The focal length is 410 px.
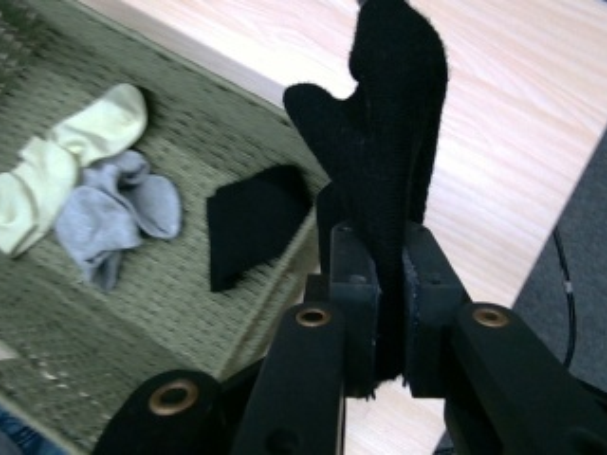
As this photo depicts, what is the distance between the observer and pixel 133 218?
0.381 m

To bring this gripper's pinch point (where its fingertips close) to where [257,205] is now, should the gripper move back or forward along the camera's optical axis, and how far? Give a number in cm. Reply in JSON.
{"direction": "forward", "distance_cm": 25.3}

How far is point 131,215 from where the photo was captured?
0.380 metres

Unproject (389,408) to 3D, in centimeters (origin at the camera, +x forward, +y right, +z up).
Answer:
(35.1, 7.5, -15.7)

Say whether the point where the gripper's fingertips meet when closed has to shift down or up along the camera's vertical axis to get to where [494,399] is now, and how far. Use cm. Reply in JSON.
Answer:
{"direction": "down", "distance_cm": 1.8}

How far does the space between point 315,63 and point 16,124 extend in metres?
0.315

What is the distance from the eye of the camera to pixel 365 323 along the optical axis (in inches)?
3.15

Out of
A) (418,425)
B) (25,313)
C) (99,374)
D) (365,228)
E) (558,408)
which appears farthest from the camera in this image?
(25,313)

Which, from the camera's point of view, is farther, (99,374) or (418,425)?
(99,374)

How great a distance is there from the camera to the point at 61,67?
1.472ft

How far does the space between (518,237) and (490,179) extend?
59 millimetres

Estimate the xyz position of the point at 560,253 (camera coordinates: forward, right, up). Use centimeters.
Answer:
(91.8, 60.6, -6.0)

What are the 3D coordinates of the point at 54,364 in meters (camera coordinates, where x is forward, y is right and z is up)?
(0.350, -0.200, -0.111)

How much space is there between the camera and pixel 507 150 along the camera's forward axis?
14.30 inches

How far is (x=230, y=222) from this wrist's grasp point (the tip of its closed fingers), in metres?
0.272

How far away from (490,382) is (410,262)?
0.112ft

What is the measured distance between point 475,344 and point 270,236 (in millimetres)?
300

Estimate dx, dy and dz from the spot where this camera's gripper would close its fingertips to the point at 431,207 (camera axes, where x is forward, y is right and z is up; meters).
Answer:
(0.257, 0.098, 0.025)

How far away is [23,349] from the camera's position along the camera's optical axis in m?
0.349

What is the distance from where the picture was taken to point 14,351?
0.340m

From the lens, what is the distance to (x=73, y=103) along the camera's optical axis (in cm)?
44.1

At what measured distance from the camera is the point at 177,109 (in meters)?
0.420

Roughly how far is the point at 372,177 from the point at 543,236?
32.5cm

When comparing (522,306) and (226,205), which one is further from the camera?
(522,306)

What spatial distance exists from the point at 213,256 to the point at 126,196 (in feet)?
0.357

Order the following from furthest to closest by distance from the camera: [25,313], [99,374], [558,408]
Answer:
[25,313] > [99,374] > [558,408]
